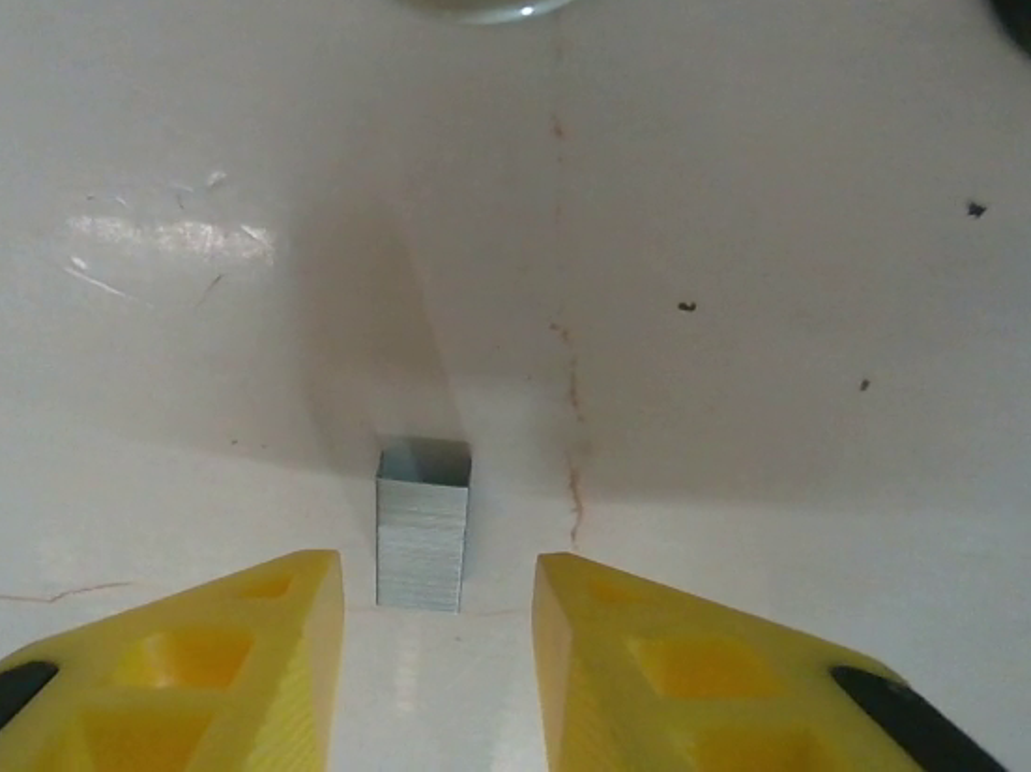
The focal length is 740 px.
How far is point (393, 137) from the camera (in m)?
0.079
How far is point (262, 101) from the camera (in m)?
0.078
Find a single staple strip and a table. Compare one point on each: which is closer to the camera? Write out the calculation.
Single staple strip: pixel (425, 528), depth ≈ 10.9 cm
Table: pixel (115, 100), depth ≈ 7.9 cm
Compare the depths: 7.9 < 10.9
Closer to the camera: table
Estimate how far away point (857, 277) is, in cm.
8.2
